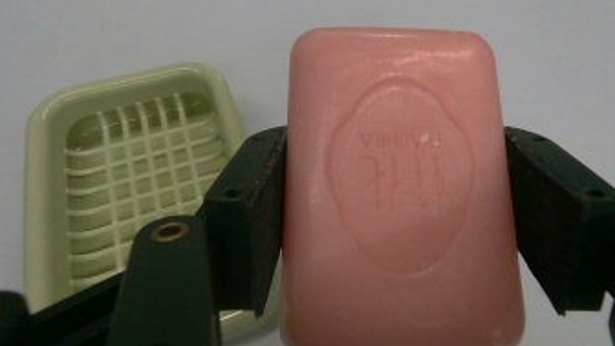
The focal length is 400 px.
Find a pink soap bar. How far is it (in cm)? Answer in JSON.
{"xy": [403, 284], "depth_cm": 6.9}
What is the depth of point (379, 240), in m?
0.07
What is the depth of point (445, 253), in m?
0.07
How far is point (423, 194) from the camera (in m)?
0.07
